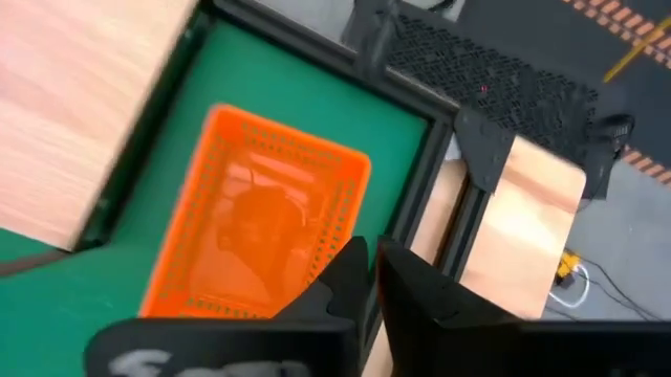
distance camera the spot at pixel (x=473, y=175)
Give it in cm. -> 30.0 cm
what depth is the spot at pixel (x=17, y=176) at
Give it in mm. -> 203 mm
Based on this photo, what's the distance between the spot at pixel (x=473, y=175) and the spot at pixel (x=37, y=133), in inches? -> 12.6 in
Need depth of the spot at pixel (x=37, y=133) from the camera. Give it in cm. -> 20.5 cm
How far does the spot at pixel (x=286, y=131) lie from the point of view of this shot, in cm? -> 23.2 cm
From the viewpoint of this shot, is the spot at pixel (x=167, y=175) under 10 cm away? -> no
